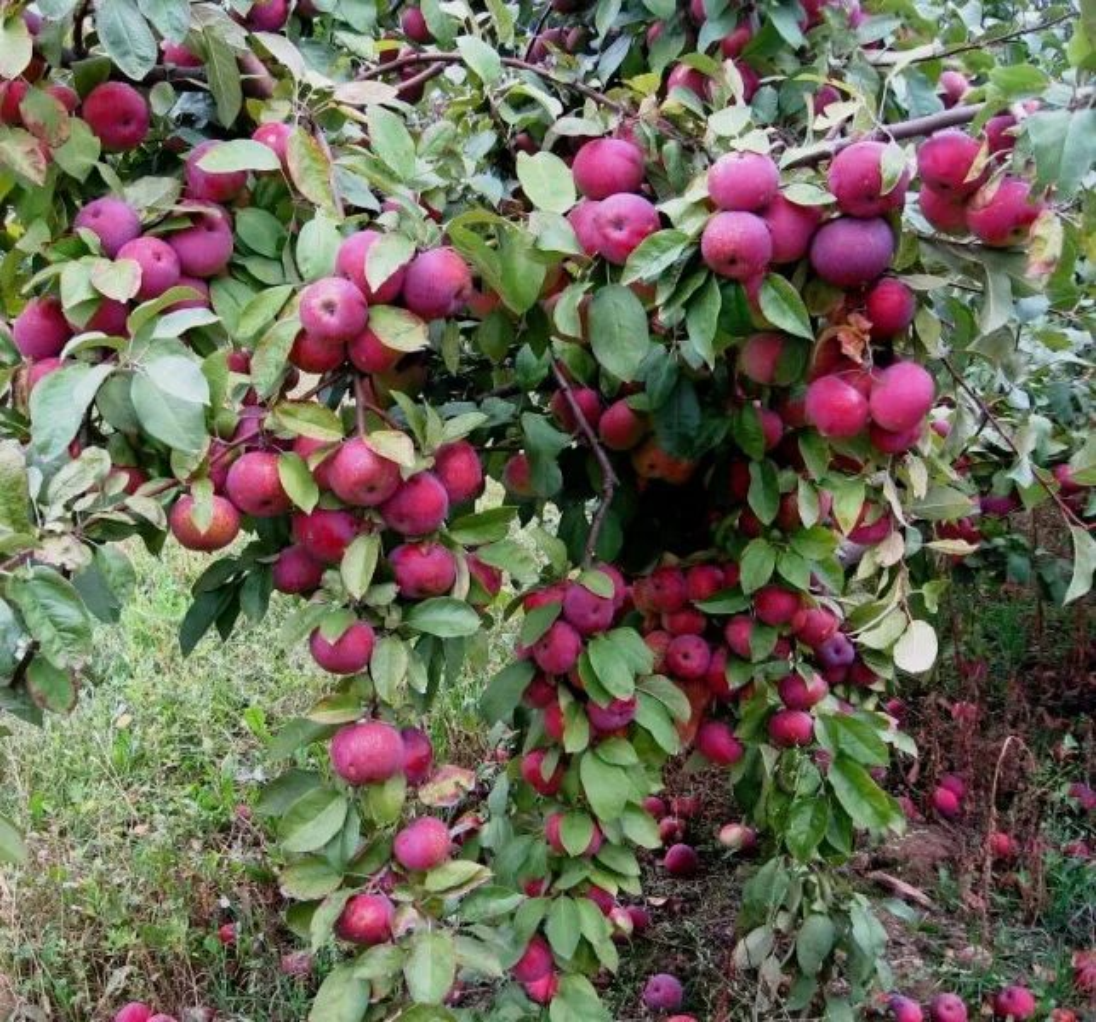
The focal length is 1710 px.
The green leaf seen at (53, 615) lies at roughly 1.44 m from the camera.
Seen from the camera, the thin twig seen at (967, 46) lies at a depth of 2.06 m.
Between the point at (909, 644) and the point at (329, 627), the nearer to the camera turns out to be the point at (329, 627).
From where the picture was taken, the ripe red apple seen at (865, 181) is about 1.48 m away.
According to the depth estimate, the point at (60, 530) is 1.48 m from the camera.
